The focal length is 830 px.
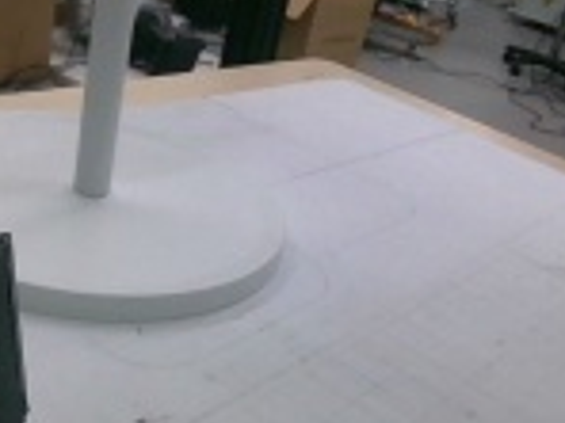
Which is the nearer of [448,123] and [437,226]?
[437,226]

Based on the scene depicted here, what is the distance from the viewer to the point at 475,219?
554 mm

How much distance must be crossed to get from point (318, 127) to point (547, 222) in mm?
185

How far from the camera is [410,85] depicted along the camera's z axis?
3.430m

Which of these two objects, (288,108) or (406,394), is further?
(288,108)

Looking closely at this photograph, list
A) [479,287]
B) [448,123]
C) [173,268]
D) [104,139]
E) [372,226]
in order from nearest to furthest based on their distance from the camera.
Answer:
1. [173,268]
2. [104,139]
3. [479,287]
4. [372,226]
5. [448,123]

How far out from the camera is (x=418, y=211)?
0.544 metres

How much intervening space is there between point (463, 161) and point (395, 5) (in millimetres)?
3885

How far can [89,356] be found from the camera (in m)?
0.328

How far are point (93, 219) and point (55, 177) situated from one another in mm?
46

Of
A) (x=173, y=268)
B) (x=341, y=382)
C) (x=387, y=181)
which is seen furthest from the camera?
(x=387, y=181)

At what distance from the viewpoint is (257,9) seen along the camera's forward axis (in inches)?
63.01

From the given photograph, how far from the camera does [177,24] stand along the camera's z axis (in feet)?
9.224

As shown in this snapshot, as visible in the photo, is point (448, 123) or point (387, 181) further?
point (448, 123)

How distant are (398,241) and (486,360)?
0.114m

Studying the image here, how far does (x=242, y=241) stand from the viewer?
42.1cm

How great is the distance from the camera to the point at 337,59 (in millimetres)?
3091

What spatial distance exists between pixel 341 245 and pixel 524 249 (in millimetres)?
134

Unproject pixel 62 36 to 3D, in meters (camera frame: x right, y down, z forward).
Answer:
(-0.721, -0.574, 2.713)

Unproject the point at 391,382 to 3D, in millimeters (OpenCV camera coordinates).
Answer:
(47, 75, 361)

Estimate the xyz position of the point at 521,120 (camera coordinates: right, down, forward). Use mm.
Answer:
(943, -361, 3345)

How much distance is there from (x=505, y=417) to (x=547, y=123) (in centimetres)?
323.3

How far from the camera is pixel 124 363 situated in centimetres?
32.8
